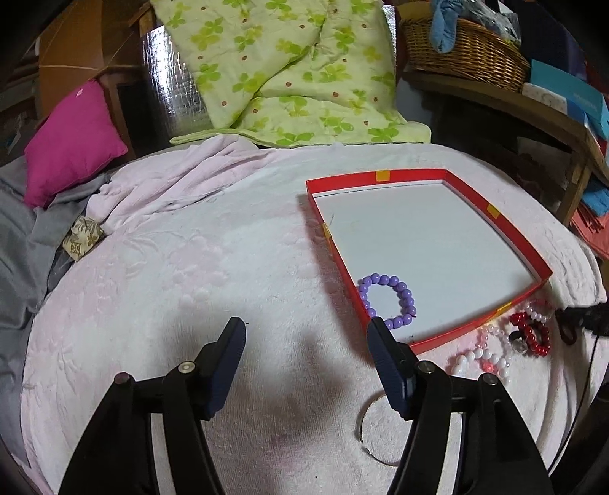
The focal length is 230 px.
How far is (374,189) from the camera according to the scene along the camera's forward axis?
1.106 feet

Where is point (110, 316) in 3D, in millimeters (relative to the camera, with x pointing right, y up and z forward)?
(-245, -70, 214)

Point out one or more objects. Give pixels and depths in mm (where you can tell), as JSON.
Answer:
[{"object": "red-rimmed box lid", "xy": [491, 208], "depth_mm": 262}, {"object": "wicker basket", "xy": [464, 50]}, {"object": "pink pillow", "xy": [72, 141]}, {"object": "small patterned pouch", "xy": [82, 238]}, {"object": "green clover quilt", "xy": [289, 72], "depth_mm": 616}, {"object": "thin clear bangle", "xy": [371, 432]}]

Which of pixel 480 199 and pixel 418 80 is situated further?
pixel 418 80

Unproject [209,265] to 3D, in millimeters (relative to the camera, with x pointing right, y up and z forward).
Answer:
(-112, -5, 262)

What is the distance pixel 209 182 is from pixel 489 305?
50.9cm

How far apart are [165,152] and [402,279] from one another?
598mm

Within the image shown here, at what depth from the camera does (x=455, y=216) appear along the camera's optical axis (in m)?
0.284

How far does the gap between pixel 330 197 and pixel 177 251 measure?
231 millimetres

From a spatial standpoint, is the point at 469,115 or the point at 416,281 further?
the point at 469,115

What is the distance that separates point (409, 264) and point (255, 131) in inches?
22.99

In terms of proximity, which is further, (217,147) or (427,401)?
(217,147)

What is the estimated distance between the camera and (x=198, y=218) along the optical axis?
0.352 meters

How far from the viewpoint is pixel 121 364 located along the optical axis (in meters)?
0.169

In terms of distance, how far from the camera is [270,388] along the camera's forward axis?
0.526 ft

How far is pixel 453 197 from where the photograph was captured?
12.68 inches

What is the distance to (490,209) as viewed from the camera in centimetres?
26.5

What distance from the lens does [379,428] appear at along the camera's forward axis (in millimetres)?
129
